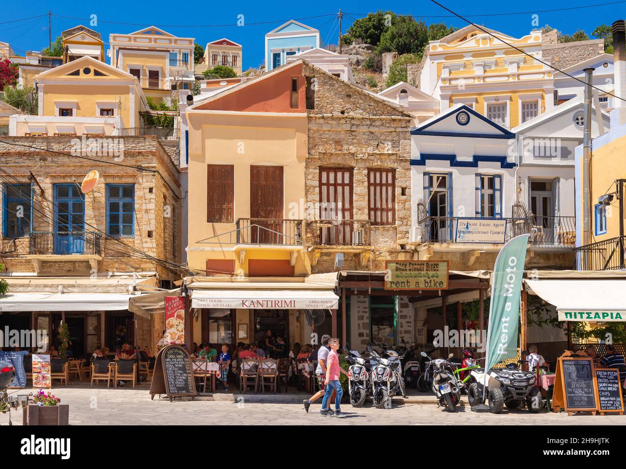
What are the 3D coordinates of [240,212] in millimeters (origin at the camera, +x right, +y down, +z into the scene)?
(-2128, -649, 22724)

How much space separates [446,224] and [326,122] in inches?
188

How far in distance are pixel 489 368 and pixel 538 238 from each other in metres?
8.72

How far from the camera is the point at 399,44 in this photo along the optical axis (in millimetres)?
75042

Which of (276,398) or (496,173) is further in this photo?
(496,173)

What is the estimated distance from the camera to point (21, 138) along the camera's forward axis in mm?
23835

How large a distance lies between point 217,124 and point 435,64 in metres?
28.9

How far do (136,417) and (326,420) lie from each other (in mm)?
3515

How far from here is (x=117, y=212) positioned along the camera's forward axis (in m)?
24.0

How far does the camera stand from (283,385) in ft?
69.3

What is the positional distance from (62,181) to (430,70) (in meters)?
30.8

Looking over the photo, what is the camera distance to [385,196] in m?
23.6

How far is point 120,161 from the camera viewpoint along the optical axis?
2402 centimetres

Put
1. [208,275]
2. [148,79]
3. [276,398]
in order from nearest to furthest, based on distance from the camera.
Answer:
[276,398] → [208,275] → [148,79]

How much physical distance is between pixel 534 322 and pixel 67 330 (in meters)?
14.0

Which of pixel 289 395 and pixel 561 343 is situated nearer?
pixel 289 395

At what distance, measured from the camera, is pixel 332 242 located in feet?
74.8

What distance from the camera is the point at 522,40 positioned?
45.4 meters

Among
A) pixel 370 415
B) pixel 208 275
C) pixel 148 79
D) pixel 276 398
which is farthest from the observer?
pixel 148 79

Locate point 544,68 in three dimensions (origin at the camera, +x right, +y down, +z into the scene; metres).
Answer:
(12.87, -9.23, 42.84)

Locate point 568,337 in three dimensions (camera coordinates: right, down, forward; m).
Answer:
(6.47, 2.61, 19.51)

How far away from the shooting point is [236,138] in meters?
23.1

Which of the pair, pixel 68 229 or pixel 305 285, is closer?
pixel 305 285
